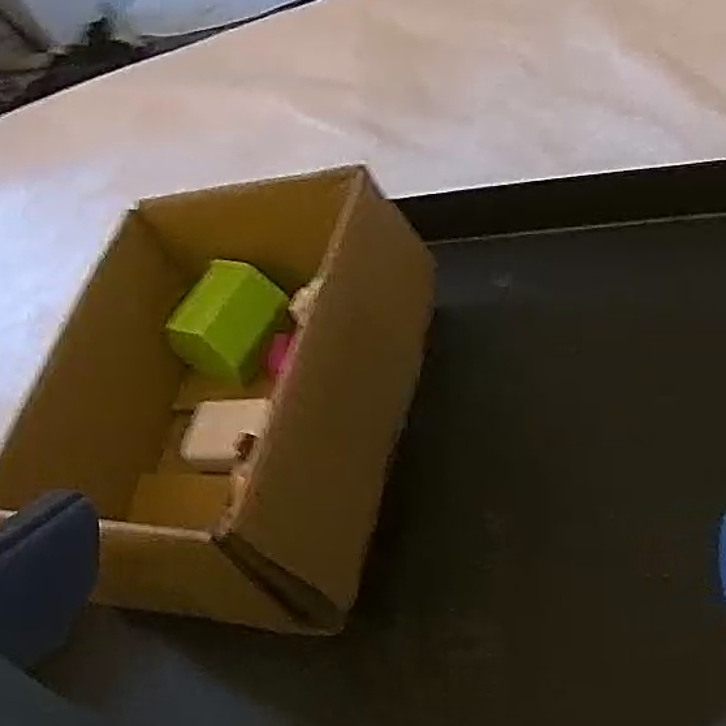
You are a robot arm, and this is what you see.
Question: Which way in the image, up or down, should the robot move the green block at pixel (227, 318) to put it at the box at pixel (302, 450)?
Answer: down

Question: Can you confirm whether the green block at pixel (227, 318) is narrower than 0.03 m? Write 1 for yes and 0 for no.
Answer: 0

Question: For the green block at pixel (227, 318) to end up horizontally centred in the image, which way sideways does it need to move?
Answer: right

